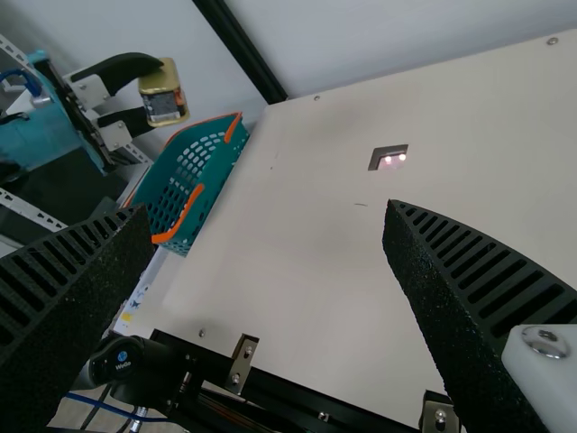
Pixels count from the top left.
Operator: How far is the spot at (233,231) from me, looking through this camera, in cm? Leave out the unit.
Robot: 71.5
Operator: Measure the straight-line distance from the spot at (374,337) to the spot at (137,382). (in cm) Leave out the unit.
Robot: 35.3
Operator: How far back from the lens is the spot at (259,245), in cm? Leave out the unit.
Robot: 64.9
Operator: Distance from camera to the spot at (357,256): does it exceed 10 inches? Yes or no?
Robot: Yes.
